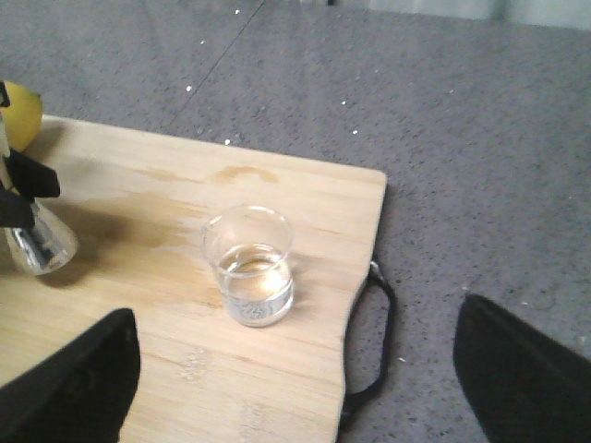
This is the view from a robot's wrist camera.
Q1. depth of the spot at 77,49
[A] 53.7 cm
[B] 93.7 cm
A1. [A] 53.7 cm

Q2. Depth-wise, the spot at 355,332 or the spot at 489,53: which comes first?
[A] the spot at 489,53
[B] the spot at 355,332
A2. [B] the spot at 355,332

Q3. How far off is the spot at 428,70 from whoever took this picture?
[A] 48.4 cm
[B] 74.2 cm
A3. [A] 48.4 cm

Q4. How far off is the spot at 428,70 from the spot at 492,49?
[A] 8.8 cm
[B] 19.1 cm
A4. [A] 8.8 cm

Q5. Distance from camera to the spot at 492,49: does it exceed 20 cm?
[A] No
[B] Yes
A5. [B] Yes

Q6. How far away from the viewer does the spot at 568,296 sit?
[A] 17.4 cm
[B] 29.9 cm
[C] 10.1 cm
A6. [B] 29.9 cm

